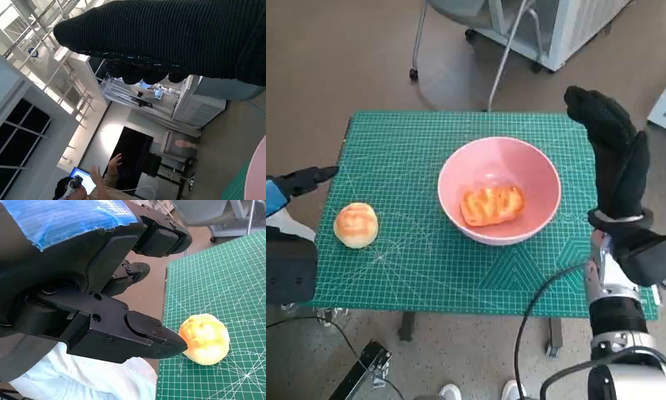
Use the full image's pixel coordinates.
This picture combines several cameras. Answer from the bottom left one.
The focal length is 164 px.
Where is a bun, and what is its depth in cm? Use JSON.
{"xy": [205, 339], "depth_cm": 21.6}
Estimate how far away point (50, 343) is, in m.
0.32
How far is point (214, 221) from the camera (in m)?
0.95
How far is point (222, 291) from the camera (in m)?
0.32
